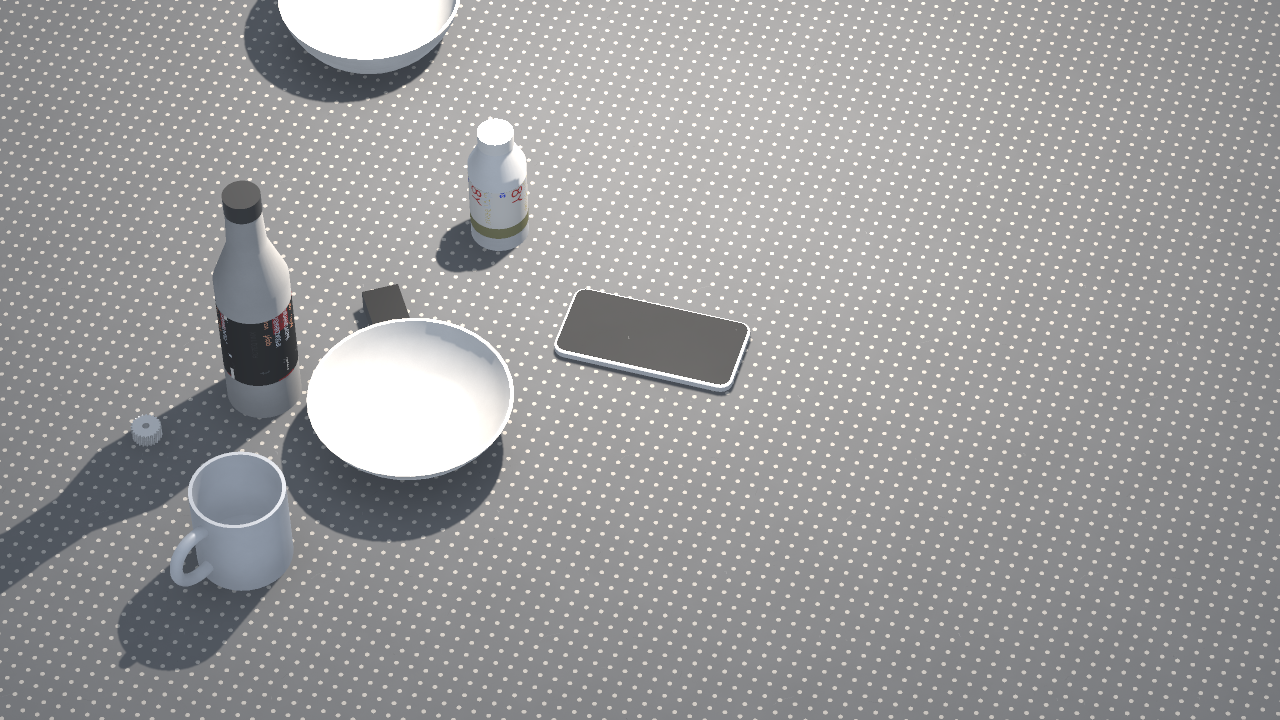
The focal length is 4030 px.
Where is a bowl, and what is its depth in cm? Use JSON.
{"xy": [410, 398], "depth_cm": 324.4}
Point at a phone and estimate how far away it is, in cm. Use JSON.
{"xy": [652, 340], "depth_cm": 327.7}
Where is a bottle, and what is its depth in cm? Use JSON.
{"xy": [255, 311], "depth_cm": 313.9}
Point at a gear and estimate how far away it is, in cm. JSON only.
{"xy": [146, 430], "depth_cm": 321.4}
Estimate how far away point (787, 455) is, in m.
3.208
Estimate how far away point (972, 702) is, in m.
3.050
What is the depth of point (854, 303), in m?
3.312
